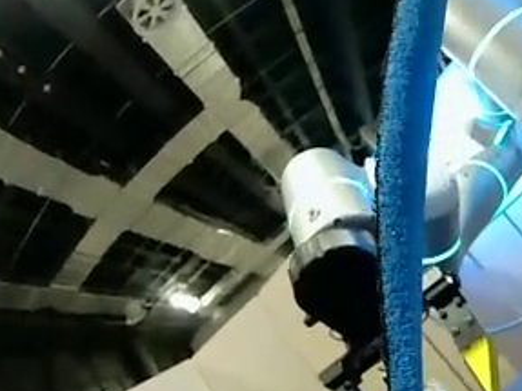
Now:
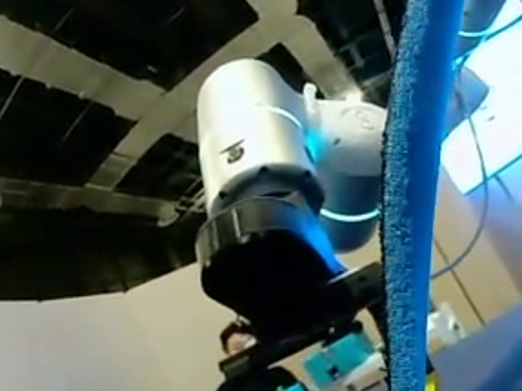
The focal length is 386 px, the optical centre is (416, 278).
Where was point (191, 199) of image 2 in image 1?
[156, 294]
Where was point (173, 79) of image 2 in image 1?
[126, 174]
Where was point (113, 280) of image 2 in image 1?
[88, 383]
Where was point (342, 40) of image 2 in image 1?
[287, 122]
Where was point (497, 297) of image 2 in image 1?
hidden
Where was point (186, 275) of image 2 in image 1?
[165, 379]
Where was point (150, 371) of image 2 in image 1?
out of view
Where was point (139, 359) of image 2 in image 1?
out of view
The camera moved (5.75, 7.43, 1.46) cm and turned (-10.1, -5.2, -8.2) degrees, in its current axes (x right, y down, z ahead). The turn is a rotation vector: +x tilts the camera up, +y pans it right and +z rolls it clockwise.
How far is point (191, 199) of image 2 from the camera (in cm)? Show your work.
In image 1: (156, 294)
Lens distortion: too large to triangulate
Estimated depth ≈ 538.5 cm
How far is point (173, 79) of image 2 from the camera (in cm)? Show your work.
In image 1: (126, 174)
Lens distortion: too large to triangulate
Estimated depth ≈ 326.3 cm
